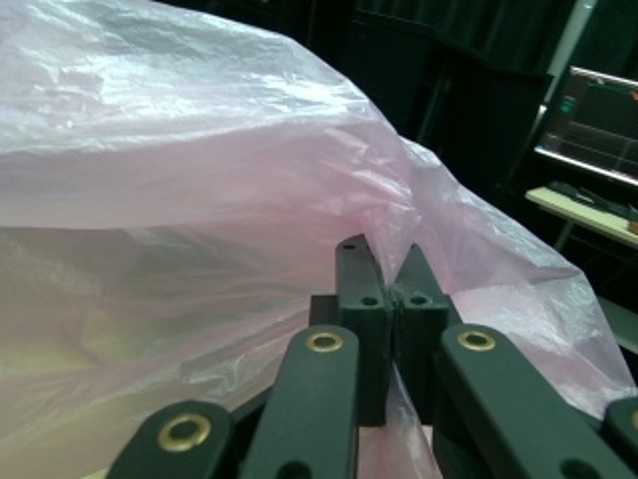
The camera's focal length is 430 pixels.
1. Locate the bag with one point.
168,200
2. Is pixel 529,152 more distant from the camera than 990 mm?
Yes.
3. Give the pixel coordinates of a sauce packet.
I don't see the sauce packet anywhere in the frame.
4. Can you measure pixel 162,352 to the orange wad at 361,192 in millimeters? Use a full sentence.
I can't spot any orange wad.
